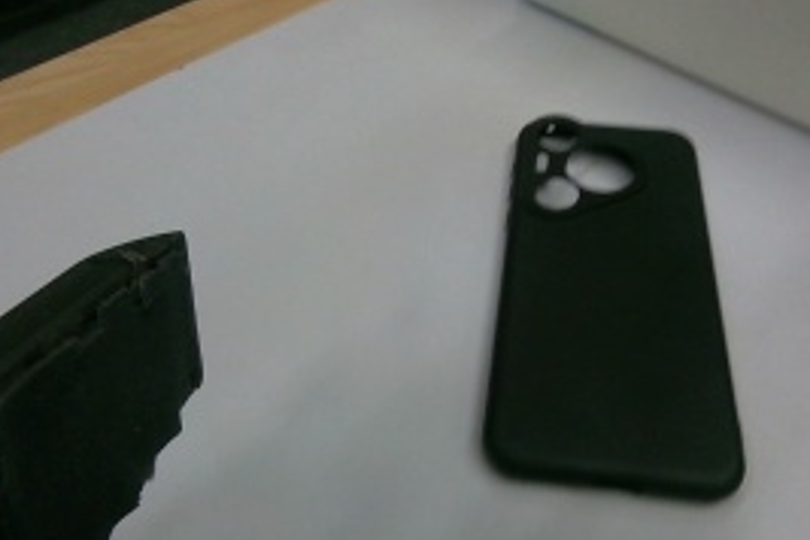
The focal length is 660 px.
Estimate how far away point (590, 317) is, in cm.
22.5
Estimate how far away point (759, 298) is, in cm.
24.2
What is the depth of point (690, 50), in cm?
31.9
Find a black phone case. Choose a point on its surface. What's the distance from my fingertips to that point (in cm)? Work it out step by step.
Where the fingertips would meet: at (514, 281), depth ≈ 11.4 cm
Black phone case: at (611, 395), depth ≈ 20.6 cm
Ahead = object depth - fingertip depth = 20.6 - 11.4 = 9.2 cm
Right of the fingertips ≈ 3.8 cm
Down from the fingertips ≈ 4.2 cm
Straight-line distance = √(ahead² + right² + down²) = √(9.2² + 3.8² + 4.2²) = 10.8 cm
